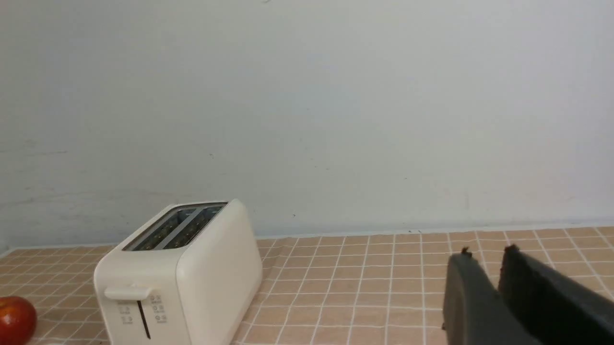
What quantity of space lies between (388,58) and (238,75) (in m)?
0.259

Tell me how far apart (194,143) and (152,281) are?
0.397 meters

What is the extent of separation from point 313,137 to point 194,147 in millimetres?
236

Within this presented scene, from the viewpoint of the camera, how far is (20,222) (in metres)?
0.984

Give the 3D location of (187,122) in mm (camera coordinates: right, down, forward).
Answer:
(-240, -108, 813)

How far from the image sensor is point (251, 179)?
837 mm

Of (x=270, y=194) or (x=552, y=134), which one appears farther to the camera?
(x=270, y=194)

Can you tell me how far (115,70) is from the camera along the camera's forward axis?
80.3 centimetres

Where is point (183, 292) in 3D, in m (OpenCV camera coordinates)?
(-0.146, 0.123, 0.482)

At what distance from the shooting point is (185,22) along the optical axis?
0.741 meters

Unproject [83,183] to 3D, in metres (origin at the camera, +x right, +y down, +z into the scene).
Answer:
(-0.486, 0.006, 0.914)

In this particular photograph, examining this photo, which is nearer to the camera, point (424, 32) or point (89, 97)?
point (424, 32)

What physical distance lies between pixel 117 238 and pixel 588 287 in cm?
88.1

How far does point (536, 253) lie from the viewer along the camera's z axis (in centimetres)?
68.3

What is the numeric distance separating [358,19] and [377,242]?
39.3 cm

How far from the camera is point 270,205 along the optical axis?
33.56 inches

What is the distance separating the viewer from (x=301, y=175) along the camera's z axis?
2.664 feet

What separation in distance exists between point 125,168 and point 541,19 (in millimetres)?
782

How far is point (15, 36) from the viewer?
0.824m

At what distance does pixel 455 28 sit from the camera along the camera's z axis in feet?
2.176

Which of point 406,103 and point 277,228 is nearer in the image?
point 406,103
